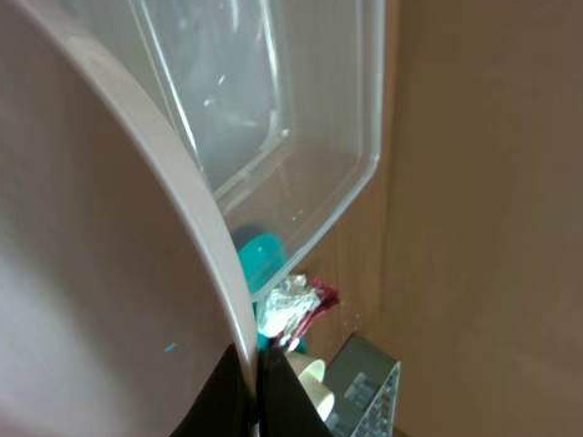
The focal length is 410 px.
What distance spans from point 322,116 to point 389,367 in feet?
1.91

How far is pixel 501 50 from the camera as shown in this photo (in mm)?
498

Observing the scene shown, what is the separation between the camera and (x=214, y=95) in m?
0.33

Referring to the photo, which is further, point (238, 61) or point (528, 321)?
point (528, 321)

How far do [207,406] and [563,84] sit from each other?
555mm

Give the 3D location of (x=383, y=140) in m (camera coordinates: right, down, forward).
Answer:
(0.141, -0.123, 0.649)

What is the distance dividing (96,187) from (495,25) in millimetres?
522

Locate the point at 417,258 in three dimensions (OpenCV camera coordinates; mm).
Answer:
(237, 76, 792)

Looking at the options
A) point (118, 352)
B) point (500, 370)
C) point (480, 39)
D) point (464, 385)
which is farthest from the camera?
point (464, 385)

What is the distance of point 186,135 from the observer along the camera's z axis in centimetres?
31.7

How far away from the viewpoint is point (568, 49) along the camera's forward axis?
0.46m

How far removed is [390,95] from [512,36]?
166mm

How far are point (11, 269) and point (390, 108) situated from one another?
22.83 inches

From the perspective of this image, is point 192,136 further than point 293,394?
Yes

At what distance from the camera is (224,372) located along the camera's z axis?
7.5 centimetres

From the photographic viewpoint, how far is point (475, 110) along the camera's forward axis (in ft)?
1.83

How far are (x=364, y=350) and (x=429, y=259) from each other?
8.80 inches

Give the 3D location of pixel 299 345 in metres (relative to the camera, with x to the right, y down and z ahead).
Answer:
(0.011, 0.196, 0.628)

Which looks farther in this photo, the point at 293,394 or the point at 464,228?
the point at 464,228

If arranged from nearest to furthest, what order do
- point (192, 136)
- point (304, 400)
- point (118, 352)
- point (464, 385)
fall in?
1. point (304, 400)
2. point (118, 352)
3. point (192, 136)
4. point (464, 385)

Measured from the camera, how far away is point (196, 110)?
1.037ft

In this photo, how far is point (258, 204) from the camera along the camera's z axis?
427 mm

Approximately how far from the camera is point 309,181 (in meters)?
0.49
